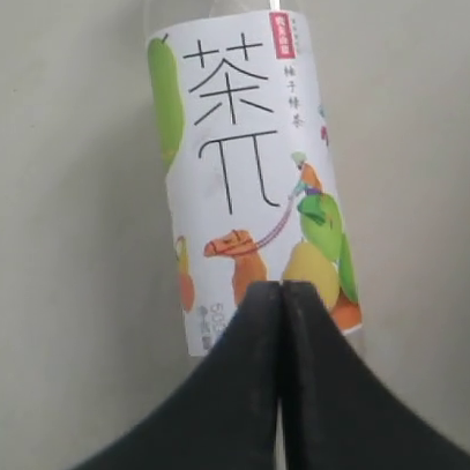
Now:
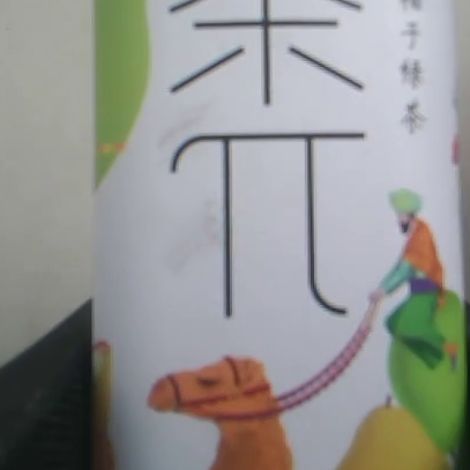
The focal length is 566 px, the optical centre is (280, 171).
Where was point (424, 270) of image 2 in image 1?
moved
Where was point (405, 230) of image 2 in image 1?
moved
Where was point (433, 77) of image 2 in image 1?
moved
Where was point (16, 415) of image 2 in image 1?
on the gripper
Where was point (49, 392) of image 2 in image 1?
on the gripper
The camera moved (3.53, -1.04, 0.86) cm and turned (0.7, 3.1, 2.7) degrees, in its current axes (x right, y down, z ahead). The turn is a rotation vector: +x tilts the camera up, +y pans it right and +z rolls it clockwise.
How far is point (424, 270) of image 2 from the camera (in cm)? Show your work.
In image 1: it moved, so can't triangulate
Estimated depth ≈ 8.2 cm
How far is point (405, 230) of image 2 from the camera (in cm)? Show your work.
In image 1: it moved, so can't triangulate
Estimated depth ≈ 8.1 cm
